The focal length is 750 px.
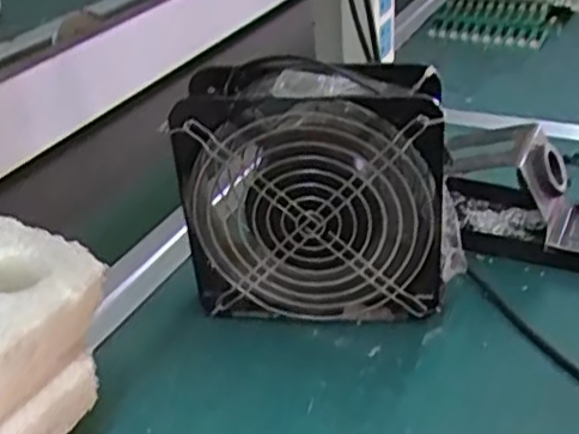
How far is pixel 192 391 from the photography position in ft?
1.382

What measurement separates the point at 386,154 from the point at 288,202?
0.063 metres

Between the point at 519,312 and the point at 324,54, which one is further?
the point at 324,54

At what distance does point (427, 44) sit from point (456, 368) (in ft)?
1.896

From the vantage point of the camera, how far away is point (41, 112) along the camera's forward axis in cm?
69.3

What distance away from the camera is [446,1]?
0.942m

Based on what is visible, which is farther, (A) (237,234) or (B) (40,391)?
(A) (237,234)

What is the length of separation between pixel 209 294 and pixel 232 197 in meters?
0.075

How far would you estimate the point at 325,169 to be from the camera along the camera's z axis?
0.411m

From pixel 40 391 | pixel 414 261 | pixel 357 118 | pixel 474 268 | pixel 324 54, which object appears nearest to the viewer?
pixel 40 391

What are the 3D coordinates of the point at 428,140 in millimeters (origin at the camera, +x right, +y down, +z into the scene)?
(74, -41, 394)

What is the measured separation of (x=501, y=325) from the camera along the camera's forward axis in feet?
1.459

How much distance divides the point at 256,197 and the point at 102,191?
30.4 centimetres

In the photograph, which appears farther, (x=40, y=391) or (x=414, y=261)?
(x=414, y=261)

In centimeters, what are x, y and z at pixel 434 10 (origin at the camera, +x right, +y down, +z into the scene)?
(18.2, -25.9, 93.4)

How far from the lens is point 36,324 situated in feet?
1.113

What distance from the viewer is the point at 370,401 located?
40.8 centimetres

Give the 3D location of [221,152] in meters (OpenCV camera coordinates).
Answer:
(-0.037, -0.035, 0.415)

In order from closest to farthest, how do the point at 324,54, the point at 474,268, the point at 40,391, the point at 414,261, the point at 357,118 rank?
the point at 40,391 → the point at 357,118 → the point at 414,261 → the point at 474,268 → the point at 324,54

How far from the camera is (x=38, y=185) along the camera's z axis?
27.13 inches

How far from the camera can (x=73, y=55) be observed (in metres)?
0.709

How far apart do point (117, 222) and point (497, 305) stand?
370mm

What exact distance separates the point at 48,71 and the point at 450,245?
1.383 ft
